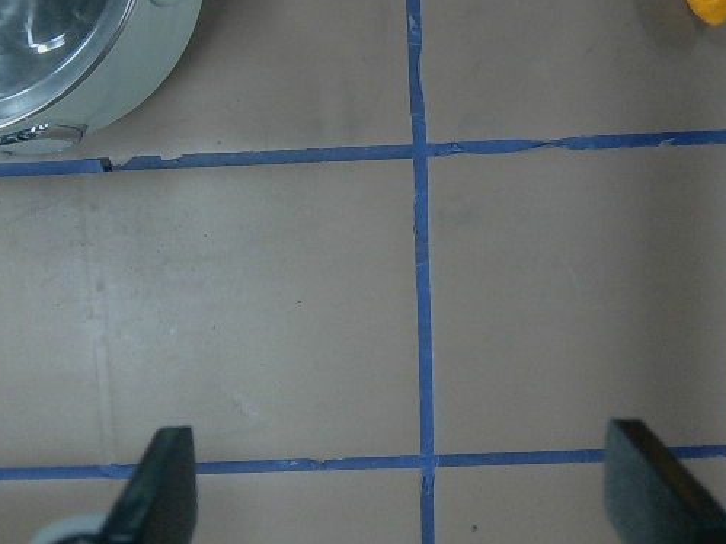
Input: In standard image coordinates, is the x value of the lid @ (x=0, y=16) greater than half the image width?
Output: no
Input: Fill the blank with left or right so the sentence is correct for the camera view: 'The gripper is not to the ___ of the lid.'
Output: left
